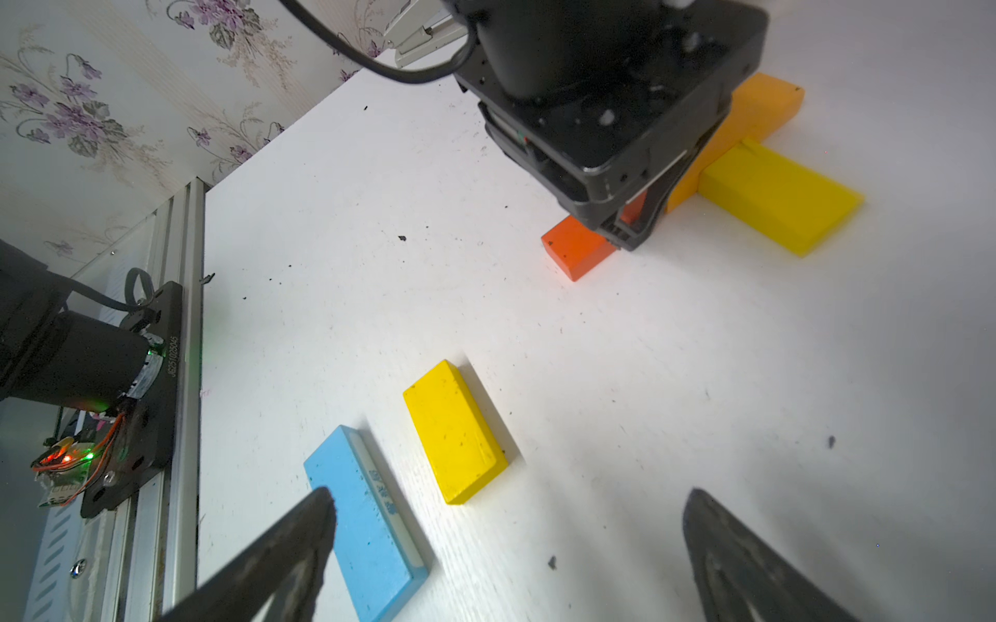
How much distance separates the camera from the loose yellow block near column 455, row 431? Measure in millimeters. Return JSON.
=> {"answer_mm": 169}
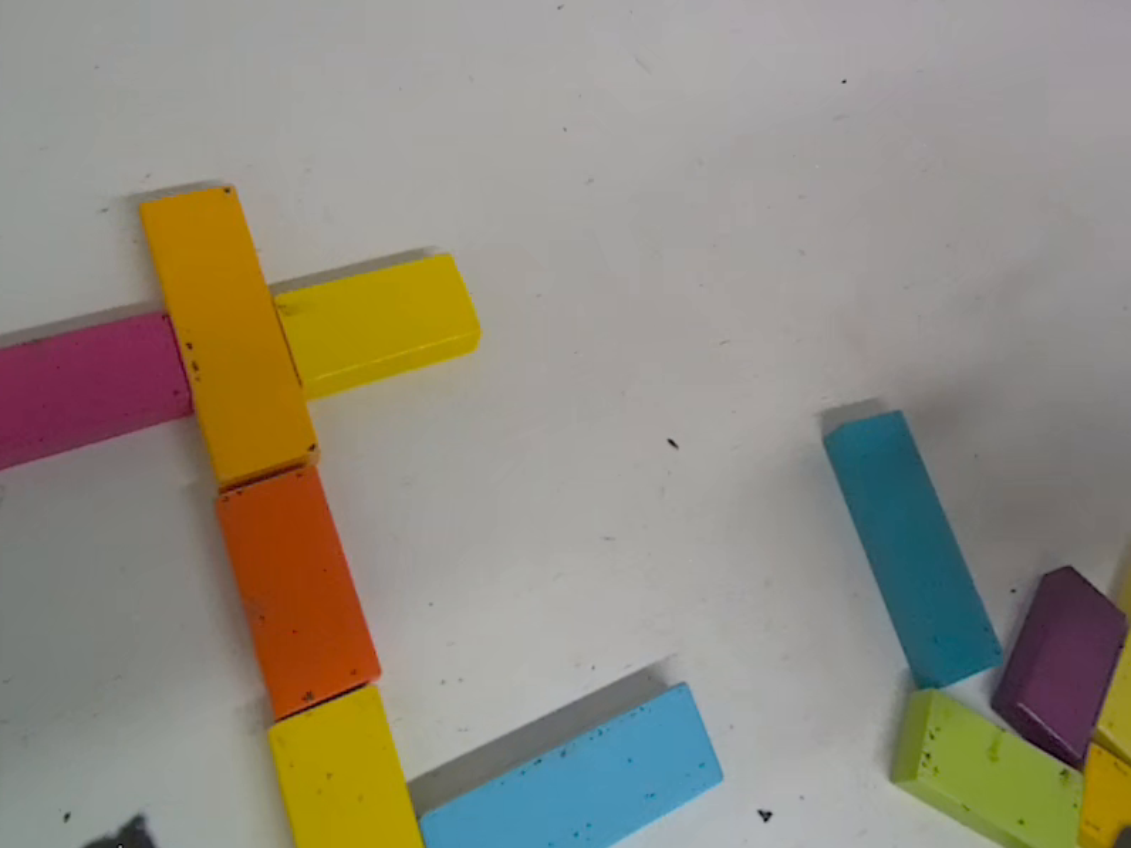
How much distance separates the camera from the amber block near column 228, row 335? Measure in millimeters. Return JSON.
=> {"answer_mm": 289}
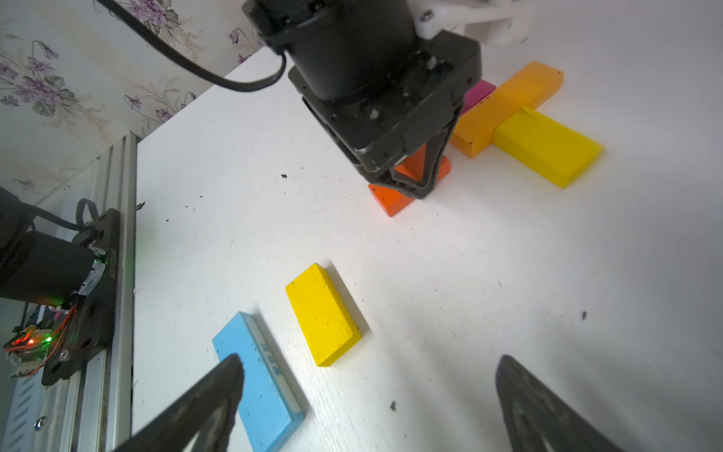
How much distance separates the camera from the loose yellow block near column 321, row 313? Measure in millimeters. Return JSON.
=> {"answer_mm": 171}
